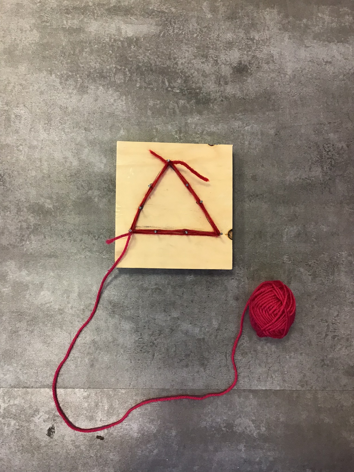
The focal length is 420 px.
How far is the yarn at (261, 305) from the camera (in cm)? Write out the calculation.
Opposite edges: (204, 176), (80, 432)
Physical span ~ 30.7 cm
Span in the image = sqrt((204 - 80)**2 + (432 - 176)**2) = 284 px
Depth = focal length * physical span / span in the image = 420 * 30.7 / 284 = 45.4 cm
